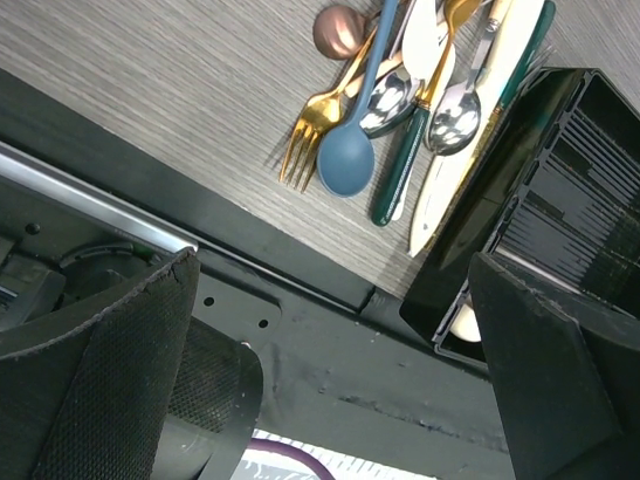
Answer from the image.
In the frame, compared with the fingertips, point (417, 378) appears lower.
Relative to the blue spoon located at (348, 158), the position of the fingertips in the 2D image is lower.
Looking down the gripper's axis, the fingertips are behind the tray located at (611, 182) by 19.0 centimetres.
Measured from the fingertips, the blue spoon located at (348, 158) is 14.3 centimetres away.
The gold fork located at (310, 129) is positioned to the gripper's left.
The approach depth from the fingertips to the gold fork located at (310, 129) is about 12.9 centimetres.
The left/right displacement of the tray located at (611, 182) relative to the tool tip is 23.9 centimetres right.
